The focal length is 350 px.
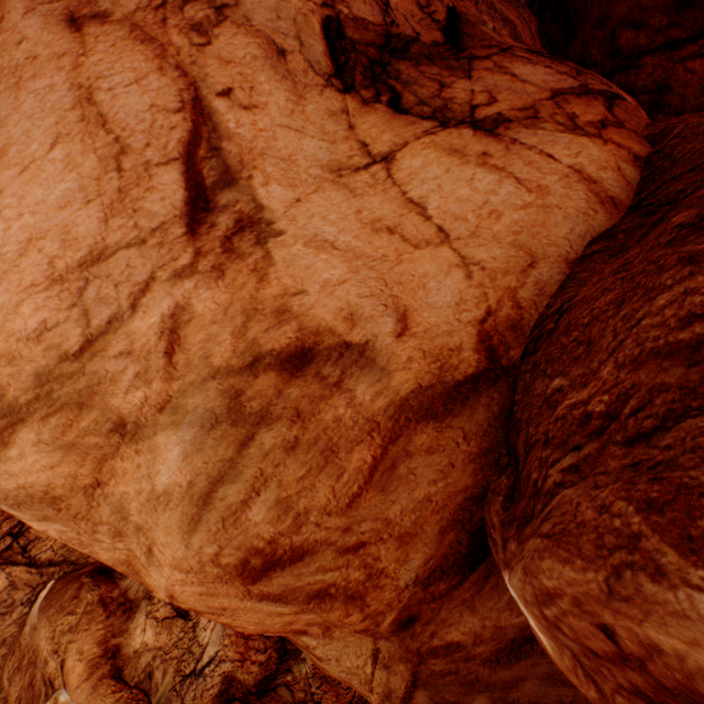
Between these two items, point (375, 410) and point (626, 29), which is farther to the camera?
point (626, 29)

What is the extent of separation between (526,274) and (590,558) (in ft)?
10.7

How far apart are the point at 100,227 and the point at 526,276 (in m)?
5.52

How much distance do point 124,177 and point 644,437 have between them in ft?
20.2

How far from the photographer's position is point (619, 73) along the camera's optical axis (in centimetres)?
1176

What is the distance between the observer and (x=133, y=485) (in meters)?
4.93

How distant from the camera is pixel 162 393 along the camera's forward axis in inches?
179

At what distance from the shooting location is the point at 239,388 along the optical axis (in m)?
4.60

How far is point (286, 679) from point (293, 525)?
35.5 feet

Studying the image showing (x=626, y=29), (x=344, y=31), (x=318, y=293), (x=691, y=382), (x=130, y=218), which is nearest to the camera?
(x=691, y=382)

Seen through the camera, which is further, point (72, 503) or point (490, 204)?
point (72, 503)

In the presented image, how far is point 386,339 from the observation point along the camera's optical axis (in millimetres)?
4258

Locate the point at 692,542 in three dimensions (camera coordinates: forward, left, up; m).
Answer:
(1.80, -1.74, -0.98)

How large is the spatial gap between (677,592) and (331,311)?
3507 mm

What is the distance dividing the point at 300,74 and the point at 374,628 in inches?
342

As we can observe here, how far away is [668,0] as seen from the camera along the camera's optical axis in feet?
33.4

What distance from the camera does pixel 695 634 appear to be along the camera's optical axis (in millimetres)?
1738

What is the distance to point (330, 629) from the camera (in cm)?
623

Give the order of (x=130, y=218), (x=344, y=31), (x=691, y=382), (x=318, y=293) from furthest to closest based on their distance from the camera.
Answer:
(x=344, y=31), (x=130, y=218), (x=318, y=293), (x=691, y=382)

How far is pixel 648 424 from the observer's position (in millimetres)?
2381

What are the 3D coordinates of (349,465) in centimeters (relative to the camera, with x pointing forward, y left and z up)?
(424, 3, -137)

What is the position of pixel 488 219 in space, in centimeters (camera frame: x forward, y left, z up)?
(456, -177, 172)

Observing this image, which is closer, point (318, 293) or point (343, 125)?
point (318, 293)
